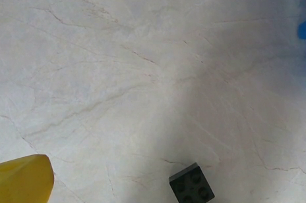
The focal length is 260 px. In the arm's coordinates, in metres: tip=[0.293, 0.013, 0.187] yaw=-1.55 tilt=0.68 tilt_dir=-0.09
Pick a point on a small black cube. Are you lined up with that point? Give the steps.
Small black cube: at (192, 187)
Spot straight below the gripper: (165, 143)
Gap right in the picture ≈ 0.024 m
Gap up in the picture ≈ -0.039 m
Picture right, in the arm's axes = (cos(yaw), sin(yaw)) = (cos(-1.55), sin(-1.55)) = (0.021, -1.000)
Picture up, in the arm's axes = (-sin(yaw), cos(yaw)) = (1.000, 0.021)
Move = gap right × picture right + gap up × picture up = 0.024 × (0.021, -1.000) + (-0.039) × (1.000, 0.021) = (-0.038, -0.025) m
New position = tip + move = (0.293, 0.013) + (-0.038, -0.025) = (0.255, -0.012) m
Distance to move = √((-0.038)² + (-0.025)²) = 0.045 m
Lined up (within 0.02 m)? 0.045 ≥ 0.02, so no
